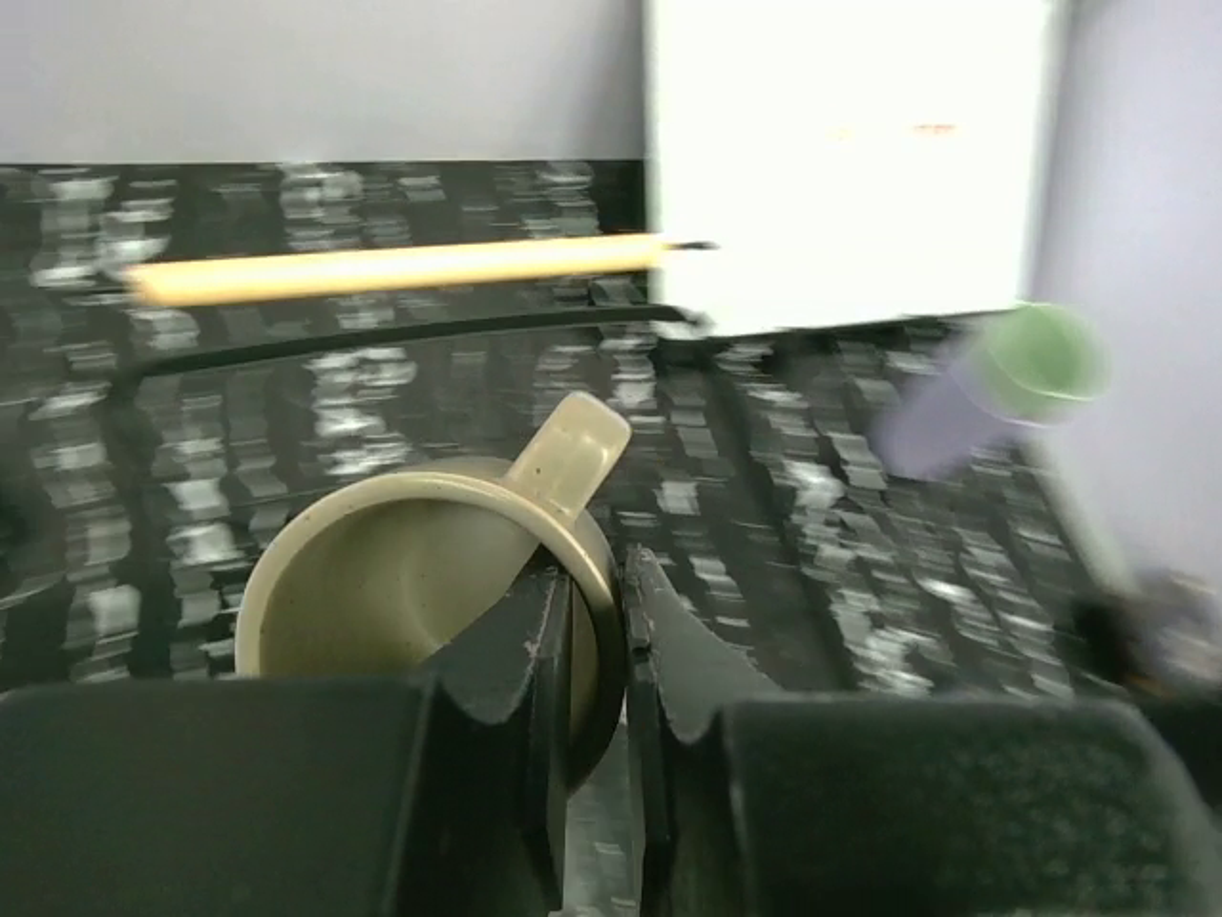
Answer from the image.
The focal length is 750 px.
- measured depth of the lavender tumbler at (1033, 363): 54.6 cm
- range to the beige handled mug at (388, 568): 15.8 cm
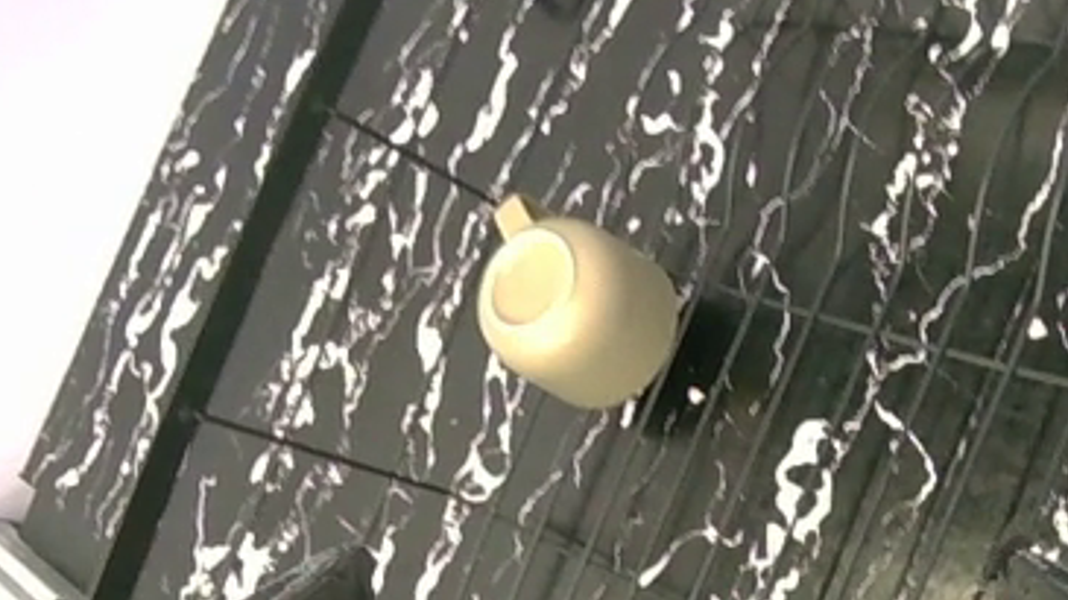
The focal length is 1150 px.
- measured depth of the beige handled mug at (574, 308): 40.3 cm
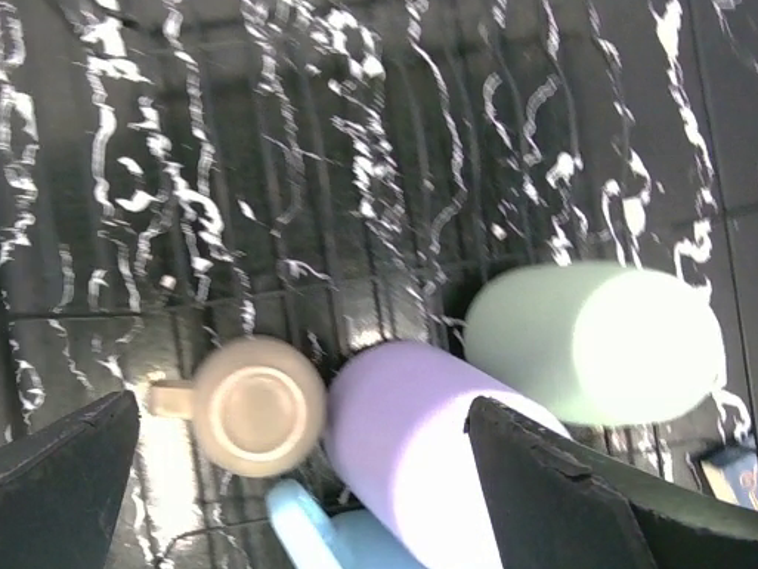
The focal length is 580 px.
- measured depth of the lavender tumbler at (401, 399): 20.3 cm
